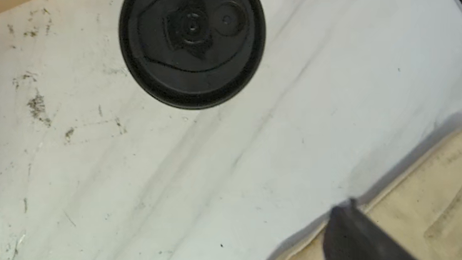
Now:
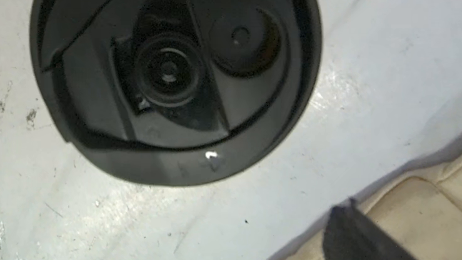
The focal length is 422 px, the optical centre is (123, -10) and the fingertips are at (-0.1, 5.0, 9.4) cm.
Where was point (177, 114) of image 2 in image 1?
[194, 50]
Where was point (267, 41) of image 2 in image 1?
[238, 23]
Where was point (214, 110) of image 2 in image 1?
[211, 52]
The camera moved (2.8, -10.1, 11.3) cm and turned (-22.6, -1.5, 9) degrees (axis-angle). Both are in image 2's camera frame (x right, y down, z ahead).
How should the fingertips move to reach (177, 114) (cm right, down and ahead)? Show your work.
In image 1: (194, 50)
Lens distortion: small
Corrected for the turn = (194, 50) rotated by (22.6, 1.5, -9) degrees = (203, -132)
Parallax in y = -132 − 114 = -246 px
Pixels from centre = -132 − (-10) = -122 px
Depth = (focal length × move down − pixels from centre × move ahead) ÷ parallax = (422 × (-10.1) − (-122) × 11.3) ÷ (-246) = (-4262.2 − (-1378.6)) ÷ (-246) = -2883.6 ÷ (-246) = 11.7 cm
Right of the camera ≈ 1.5 cm
Down from the camera ≈ 3.2 cm
Offset = (right, down, depth) − fingertips = (1.5, 3.2, 11.7) − (-0.1, 5.0, 9.4) = (1.6, -1.8, 2.3) cm
Between the fingers? no
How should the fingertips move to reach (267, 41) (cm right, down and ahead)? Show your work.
In image 1: (238, 23)
Lens distortion: small
Corrected for the turn = (238, 23) rotated by (22.6, 1.5, -9) degrees = (247, -169)
Parallax in y = -169 − 41 = -210 px
Pixels from centre = -169 − (-10) = -159 px
Depth = (focal length × move down − pixels from centre × move ahead) ÷ parallax = (422 × (-10.1) − (-159) × 11.3) ÷ (-210) = (-4262.2 − (-1796.7)) ÷ (-210) = -2465.5 ÷ (-210) = 11.7 cm
Right of the camera = (x − centre x) × depth ÷ focal length = (267 − 123) × 11.7 ÷ 422 = 4.0 cm
Down from the camera = (y − centre y) × depth ÷ focal length = (41 − (-10)) × 11.7 ÷ 422 = 1.4 cm
Offset = (right, down, depth) − fingertips = (4.0, 1.4, 11.7) − (-0.1, 5.0, 9.4) = (4.1, -3.6, 2.3) cm
Between the fingers? no
